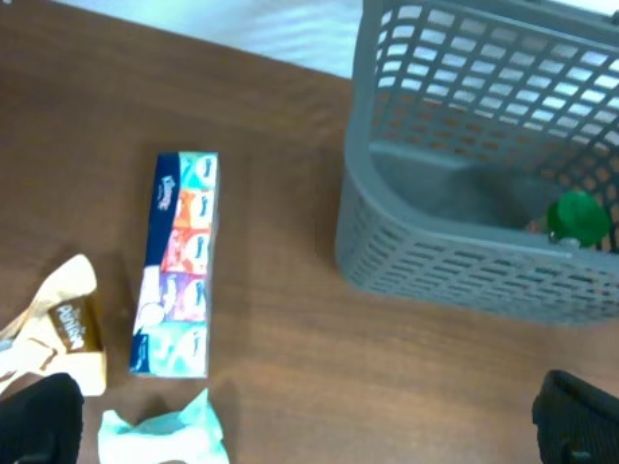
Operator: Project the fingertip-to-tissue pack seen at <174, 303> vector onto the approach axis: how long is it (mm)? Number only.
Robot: 316
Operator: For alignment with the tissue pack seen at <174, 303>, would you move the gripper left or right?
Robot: left
